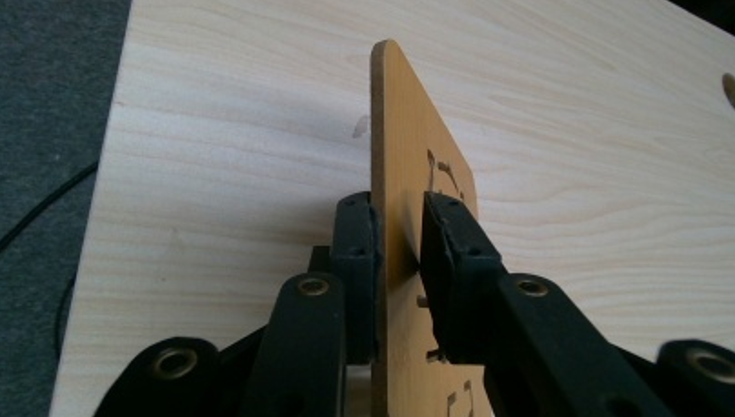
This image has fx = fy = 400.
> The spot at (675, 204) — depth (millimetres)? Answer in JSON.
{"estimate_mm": 322}
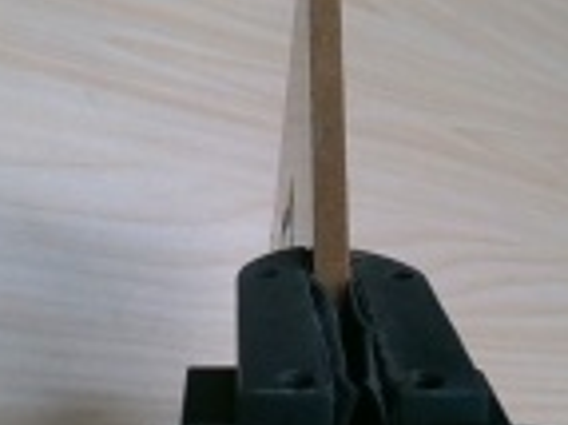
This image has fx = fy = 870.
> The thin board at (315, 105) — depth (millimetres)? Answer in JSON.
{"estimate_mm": 116}
